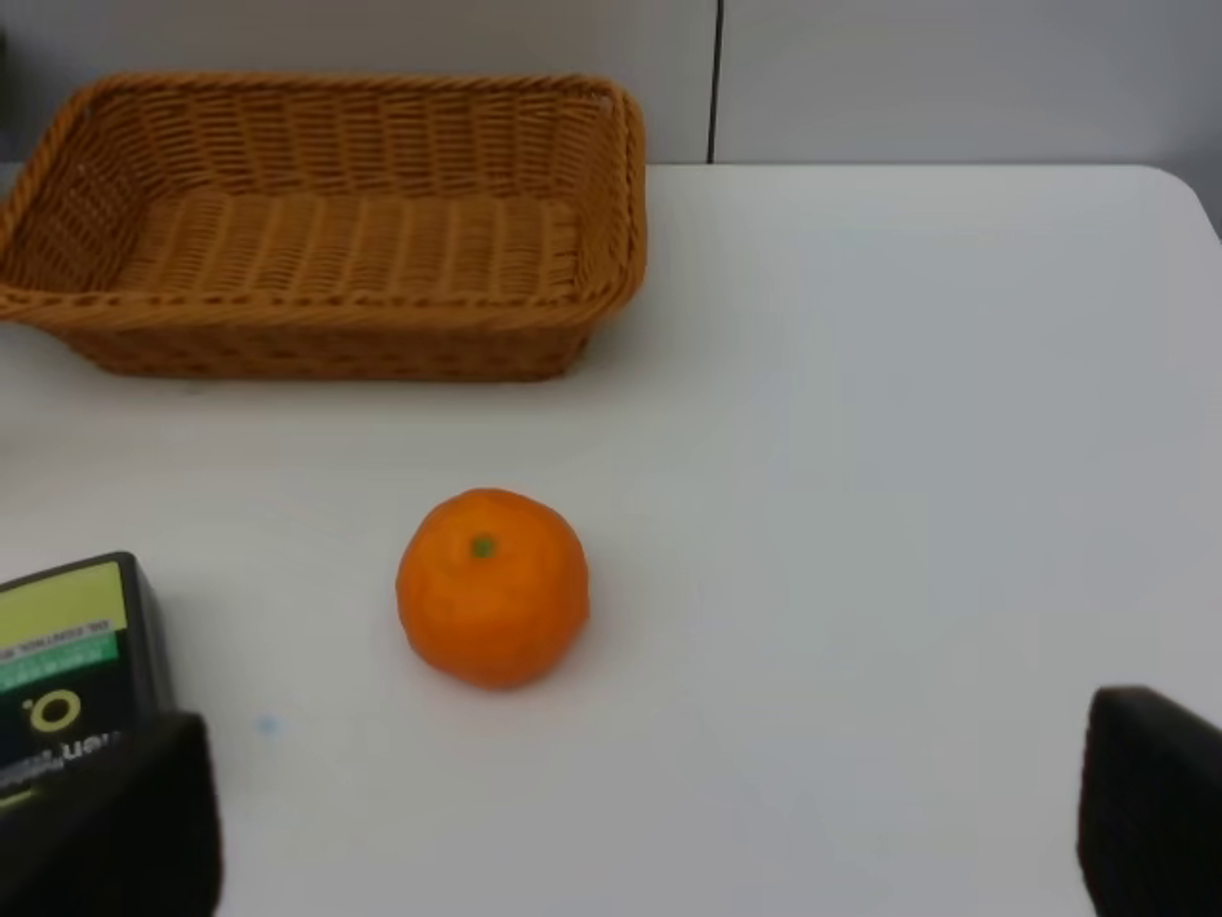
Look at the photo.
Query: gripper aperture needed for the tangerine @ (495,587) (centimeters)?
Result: Close to 7.0 cm.
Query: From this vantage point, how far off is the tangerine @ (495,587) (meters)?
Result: Approximately 0.404 m.
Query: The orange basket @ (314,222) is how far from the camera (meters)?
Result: Depth: 0.636 m.
